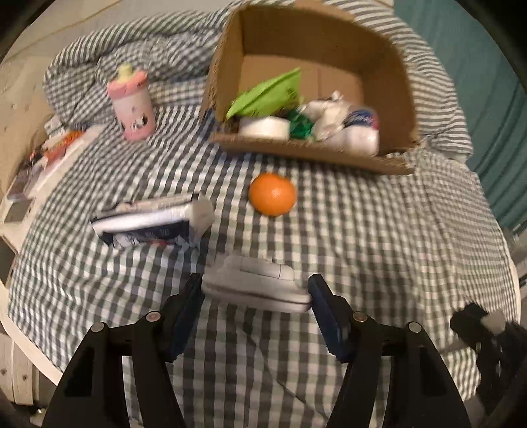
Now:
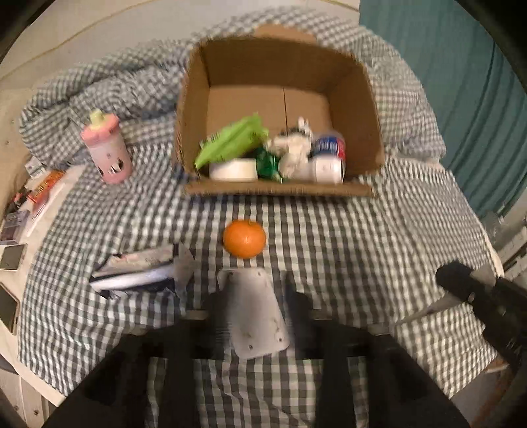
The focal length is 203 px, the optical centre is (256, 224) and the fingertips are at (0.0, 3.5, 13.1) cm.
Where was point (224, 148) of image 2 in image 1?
[259, 99]
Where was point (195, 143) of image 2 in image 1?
[226, 99]
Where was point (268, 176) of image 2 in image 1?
[302, 138]
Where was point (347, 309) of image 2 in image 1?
[376, 287]
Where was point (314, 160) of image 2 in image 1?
[349, 129]
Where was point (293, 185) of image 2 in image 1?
[328, 148]
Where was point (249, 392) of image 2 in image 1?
[262, 372]
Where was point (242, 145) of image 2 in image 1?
[278, 100]
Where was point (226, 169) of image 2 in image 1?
[257, 125]
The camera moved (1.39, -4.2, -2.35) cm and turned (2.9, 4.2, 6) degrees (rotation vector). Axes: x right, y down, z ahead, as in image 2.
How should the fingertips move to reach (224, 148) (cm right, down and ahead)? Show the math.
In image 1: (259, 99)
Lens distortion: too large to triangulate
Estimated depth ~ 25.1 cm
Right of the camera ~ -4.3 cm
Down from the camera ~ -10.0 cm
From the fingertips = (right, down, depth) - fingertips = (-4.3, -10.0, 25.1) - (0.0, 3.5, 13.1) = (-4.3, -13.5, 12.0) cm
Between the fingers? no
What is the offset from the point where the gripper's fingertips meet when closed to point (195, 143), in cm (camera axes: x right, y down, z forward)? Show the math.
In image 1: (226, 99)
Lens distortion: too large to triangulate
Estimated depth ~ 29.1 cm
Right of the camera ~ -9.7 cm
Down from the camera ~ -12.8 cm
From the fingertips = (right, down, depth) - fingertips = (-9.7, -12.8, 29.1) - (0.0, 3.5, 13.1) = (-9.7, -16.3, 16.0) cm
Between the fingers? no
